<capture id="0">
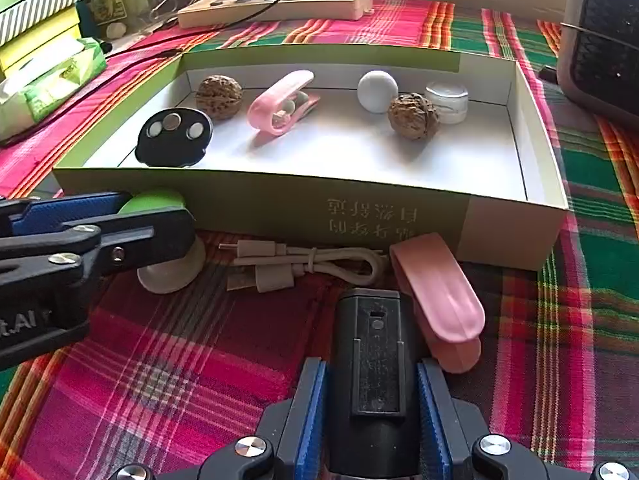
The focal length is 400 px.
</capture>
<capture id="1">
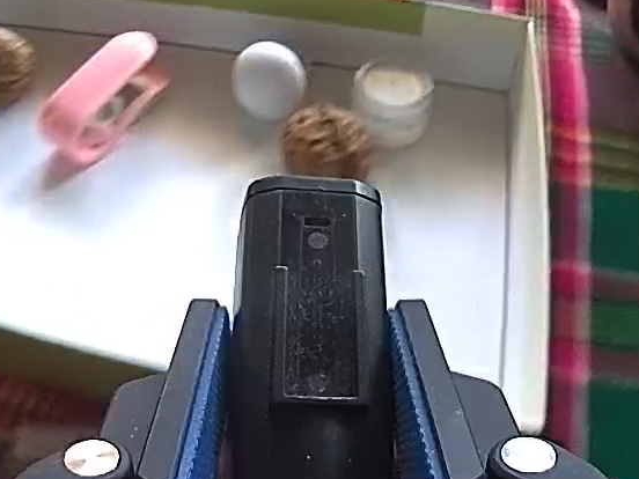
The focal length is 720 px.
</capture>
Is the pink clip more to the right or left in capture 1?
Left
